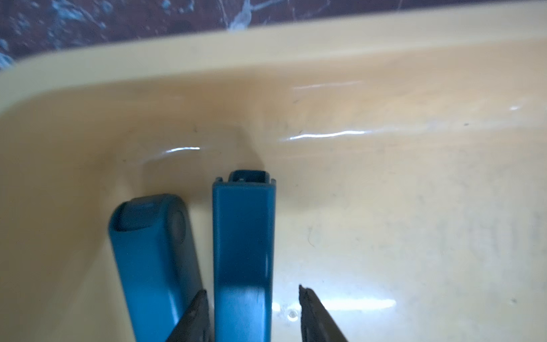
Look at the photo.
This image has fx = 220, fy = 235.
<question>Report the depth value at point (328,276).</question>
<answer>Roughly 135 mm.</answer>
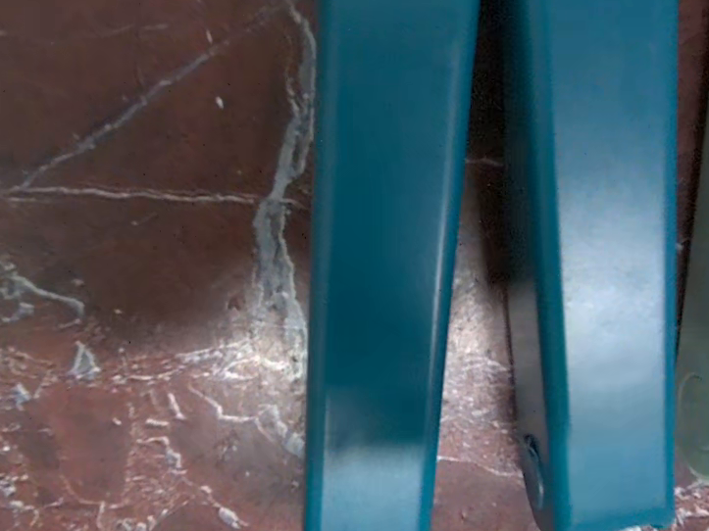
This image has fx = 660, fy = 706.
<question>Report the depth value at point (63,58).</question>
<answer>Roughly 137 mm.</answer>
